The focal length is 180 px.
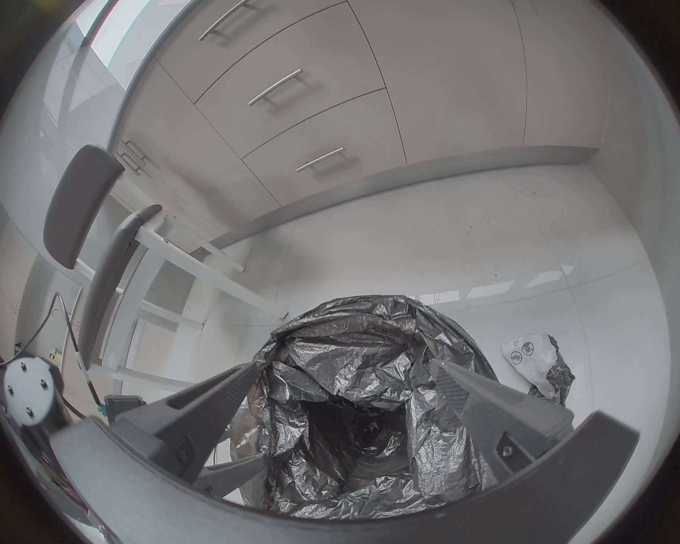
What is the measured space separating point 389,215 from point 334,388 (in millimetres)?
522

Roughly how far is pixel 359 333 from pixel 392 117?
494 mm

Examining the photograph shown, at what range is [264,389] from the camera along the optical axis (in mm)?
156

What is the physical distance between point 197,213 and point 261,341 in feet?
2.075

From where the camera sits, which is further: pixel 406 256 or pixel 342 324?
pixel 406 256

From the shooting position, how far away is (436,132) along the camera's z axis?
0.375 meters

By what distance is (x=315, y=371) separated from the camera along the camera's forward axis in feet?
0.524

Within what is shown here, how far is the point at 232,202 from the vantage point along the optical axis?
62.6 cm

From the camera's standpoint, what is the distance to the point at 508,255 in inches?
13.38

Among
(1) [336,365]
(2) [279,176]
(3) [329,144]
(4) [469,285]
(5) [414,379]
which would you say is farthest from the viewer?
(2) [279,176]

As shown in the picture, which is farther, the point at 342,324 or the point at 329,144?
the point at 329,144

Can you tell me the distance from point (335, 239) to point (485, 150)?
1.854ft

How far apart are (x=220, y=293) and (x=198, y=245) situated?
14.54 inches

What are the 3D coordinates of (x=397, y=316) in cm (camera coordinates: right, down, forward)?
(4.8, 3.7, 14.8)

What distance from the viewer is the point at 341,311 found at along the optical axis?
165 millimetres

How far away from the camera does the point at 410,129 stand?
1.255 feet

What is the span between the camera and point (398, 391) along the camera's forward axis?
13.5 cm

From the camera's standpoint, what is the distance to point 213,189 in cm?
56.5

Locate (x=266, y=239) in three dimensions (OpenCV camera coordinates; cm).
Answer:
(-33.6, -14.9, 79.4)

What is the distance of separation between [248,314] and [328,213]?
0.478 meters

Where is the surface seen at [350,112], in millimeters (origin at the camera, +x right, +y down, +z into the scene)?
(25, -390, 362)

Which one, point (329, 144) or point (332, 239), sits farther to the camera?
point (332, 239)

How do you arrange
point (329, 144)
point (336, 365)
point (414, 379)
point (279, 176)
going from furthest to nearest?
point (279, 176) > point (329, 144) > point (336, 365) > point (414, 379)
